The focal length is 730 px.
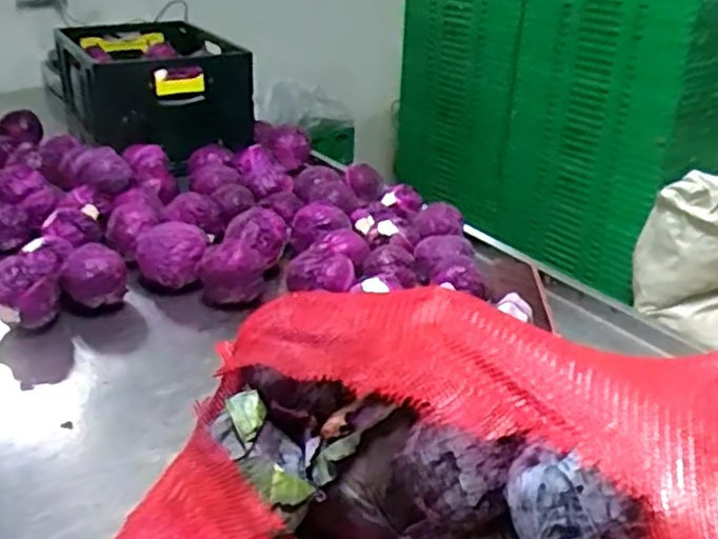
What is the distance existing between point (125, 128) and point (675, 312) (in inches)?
59.96

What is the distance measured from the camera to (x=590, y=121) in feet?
7.38

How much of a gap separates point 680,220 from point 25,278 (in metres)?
1.60

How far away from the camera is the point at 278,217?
1.33 meters

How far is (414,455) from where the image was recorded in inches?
26.19

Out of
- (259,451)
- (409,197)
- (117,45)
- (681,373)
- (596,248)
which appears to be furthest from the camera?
(596,248)

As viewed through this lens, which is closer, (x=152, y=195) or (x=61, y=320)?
(x=61, y=320)

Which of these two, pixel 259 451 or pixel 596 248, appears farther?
pixel 596 248

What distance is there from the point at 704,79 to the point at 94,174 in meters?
1.65

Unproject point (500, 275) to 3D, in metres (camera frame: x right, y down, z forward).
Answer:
(0.249, 0.010, 1.285)

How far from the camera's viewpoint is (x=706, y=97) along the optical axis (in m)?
2.08

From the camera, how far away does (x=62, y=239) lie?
120.9cm

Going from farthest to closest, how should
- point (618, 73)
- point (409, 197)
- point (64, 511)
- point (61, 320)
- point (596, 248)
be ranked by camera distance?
point (596, 248)
point (618, 73)
point (409, 197)
point (61, 320)
point (64, 511)

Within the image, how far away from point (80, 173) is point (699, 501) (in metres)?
1.18

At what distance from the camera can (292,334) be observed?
0.76 metres

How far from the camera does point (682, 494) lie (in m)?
0.55

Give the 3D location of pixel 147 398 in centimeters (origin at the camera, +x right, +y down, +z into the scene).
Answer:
(-29.4, 18.0, 101.6)

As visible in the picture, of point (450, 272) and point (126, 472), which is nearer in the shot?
point (126, 472)

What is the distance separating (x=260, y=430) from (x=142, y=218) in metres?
0.67

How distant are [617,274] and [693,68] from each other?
66.3 cm

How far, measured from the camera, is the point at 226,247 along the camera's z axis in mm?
1232

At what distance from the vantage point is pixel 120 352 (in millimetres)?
1114

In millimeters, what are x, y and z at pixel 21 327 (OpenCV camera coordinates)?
(-507, 88, 1097)
